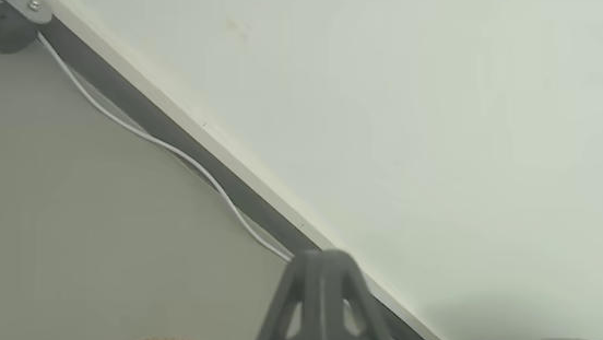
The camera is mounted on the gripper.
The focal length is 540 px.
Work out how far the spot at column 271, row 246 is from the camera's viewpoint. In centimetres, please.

87.2cm

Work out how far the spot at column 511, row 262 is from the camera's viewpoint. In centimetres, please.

82.3cm

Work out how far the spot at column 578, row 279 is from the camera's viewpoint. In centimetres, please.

81.1cm

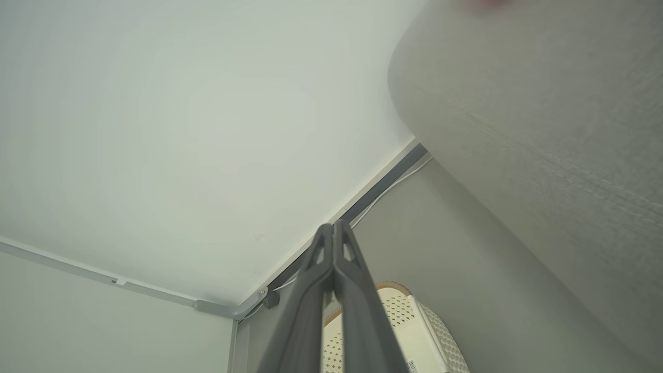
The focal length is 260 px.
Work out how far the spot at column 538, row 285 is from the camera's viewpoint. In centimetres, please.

42.0cm

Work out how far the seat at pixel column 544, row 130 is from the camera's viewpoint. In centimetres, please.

17.9cm

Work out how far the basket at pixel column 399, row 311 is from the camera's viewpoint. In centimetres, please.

52.6cm

